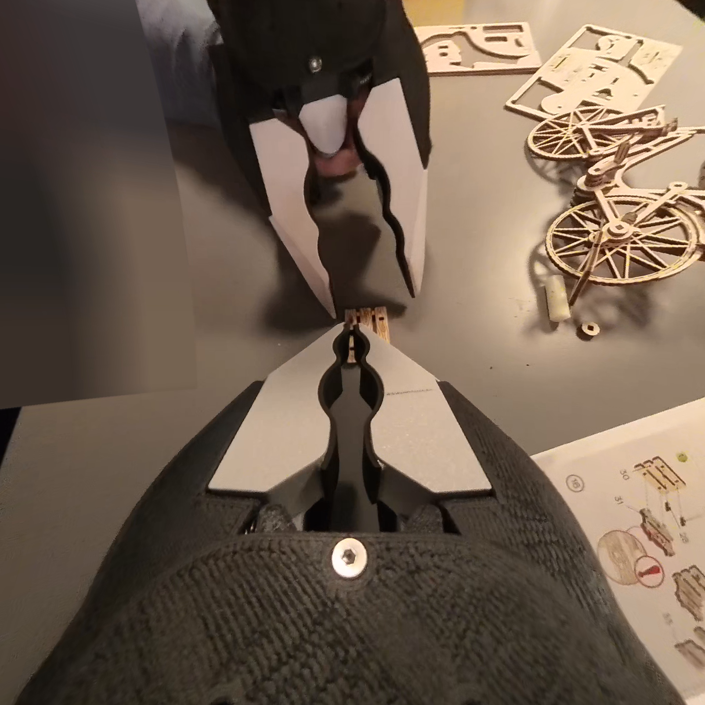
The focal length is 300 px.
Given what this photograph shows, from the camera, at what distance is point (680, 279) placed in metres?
0.177

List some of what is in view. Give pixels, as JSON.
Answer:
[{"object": "wooden bicycle model", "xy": [618, 213]}]

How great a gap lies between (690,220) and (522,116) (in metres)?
0.162

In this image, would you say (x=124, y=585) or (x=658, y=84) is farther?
(x=658, y=84)

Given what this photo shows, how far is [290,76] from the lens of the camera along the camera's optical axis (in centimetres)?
13.2

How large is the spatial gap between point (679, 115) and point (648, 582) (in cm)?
33.9

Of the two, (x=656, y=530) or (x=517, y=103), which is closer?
(x=656, y=530)

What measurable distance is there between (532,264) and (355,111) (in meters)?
0.138

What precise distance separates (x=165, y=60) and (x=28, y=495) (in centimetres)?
30.3

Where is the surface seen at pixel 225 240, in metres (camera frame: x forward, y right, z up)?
(0.212, -0.091, 0.080)

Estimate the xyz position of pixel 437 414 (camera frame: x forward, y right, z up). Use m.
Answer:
(0.084, 0.024, -0.018)

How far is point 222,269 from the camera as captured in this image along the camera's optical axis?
0.660 ft

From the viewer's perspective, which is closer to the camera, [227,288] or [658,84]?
[227,288]

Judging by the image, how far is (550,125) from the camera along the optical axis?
233 millimetres

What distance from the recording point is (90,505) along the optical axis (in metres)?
0.145

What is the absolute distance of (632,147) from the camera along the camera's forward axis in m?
0.198

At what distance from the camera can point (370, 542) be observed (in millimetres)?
52

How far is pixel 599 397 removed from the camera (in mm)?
152
